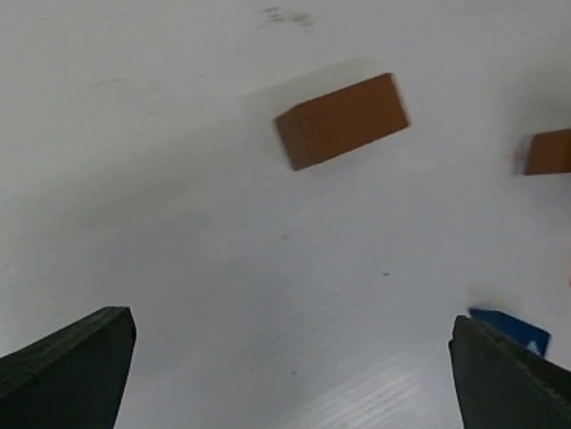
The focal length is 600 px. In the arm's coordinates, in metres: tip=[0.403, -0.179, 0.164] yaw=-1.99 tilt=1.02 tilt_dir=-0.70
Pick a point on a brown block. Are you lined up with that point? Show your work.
Brown block: pixel (353, 117)
Going straight down, the gripper lands at: (171, 315)
Gap right in the picture: about 0.079 m
Gap up in the picture: about 0.098 m
Picture right, in the arm's axes = (cos(yaw), sin(yaw)) = (cos(-1.99), sin(-1.99)) = (-0.407, -0.913)
Picture up, in the arm's axes = (-sin(yaw), cos(yaw)) = (0.913, -0.407)
Move = gap right * picture right + gap up * picture up = 0.079 * (-0.407, -0.913) + 0.098 * (0.913, -0.407) = (0.057, -0.112) m
Goal = tip + move = (0.403, -0.179) + (0.057, -0.112) = (0.460, -0.291) m
Distance to move = sqrt(0.057^2 + (-0.112)^2) = 0.126 m
Lined up (within 0.02 m)? 0.126 >= 0.02, so no
